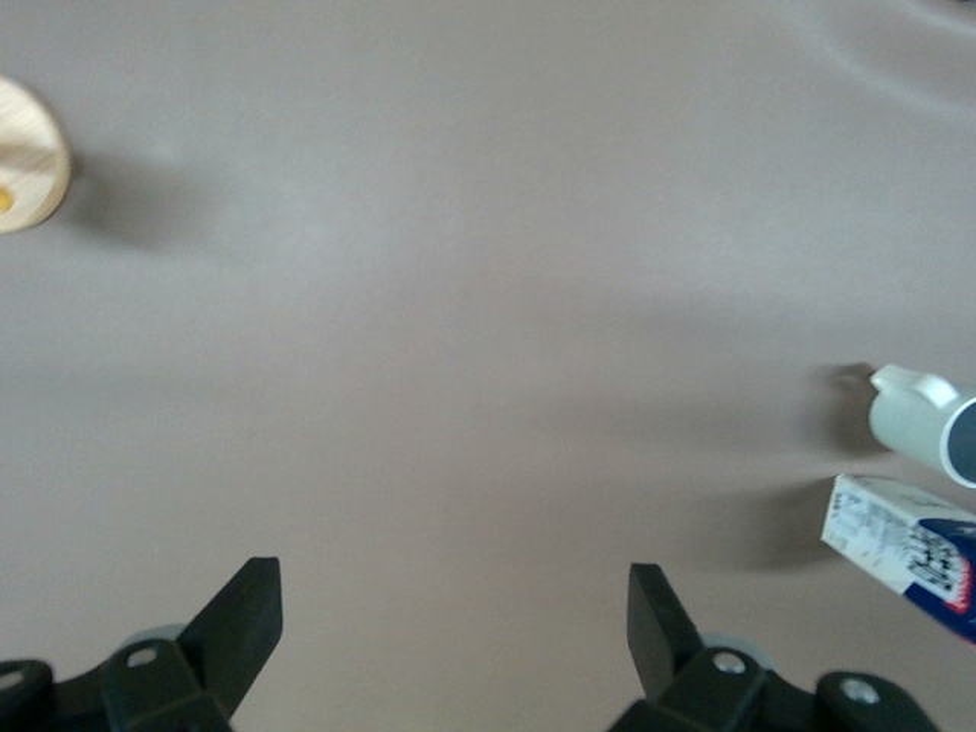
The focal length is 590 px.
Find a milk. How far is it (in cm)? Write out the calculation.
Pixel: (908, 549)
Endpoints: (888, 586), (946, 501)
Span in the image = √((946 − 888)² + (586 − 501)²) = 103 px
True span ≈ 8.9 cm
Distance = focal length × true span / span in the image = 590 × 8.9 / 103 = 51.0 cm
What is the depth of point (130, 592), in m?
0.592
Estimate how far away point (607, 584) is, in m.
0.608
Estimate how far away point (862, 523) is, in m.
0.550
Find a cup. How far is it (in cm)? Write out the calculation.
Pixel: (921, 420)
Endpoints: (914, 458), (941, 377)
Span in the image = √((941 − 914)² + (458 − 377)²) = 85 px
True span ≈ 7.7 cm
Distance = focal length × true span / span in the image = 590 × 7.7 / 85 = 53.4 cm
